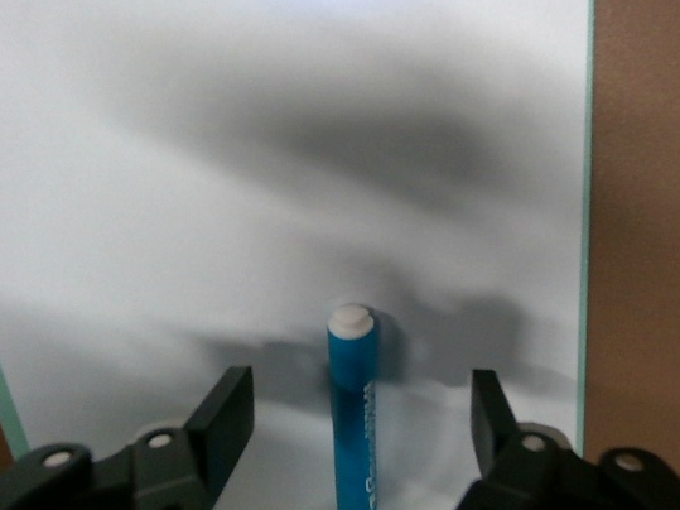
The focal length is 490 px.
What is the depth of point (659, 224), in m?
0.16
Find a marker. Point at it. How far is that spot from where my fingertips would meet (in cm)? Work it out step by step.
Where the fingertips would meet: at (365, 390), depth ≈ 16.4 cm
Marker: at (351, 413), depth ≈ 16.4 cm
Forward = object depth - fingertip depth = 16.4 - 16.4 = 0.0 cm
Right of the fingertips ≈ -0.5 cm
Down from the fingertips ≈ 0.8 cm
Total distance = √(forward² + right² + down²) = √(0.0² + (-0.5)² + 0.8²) = 0.9 cm
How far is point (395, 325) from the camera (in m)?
0.17
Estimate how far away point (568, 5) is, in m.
0.14
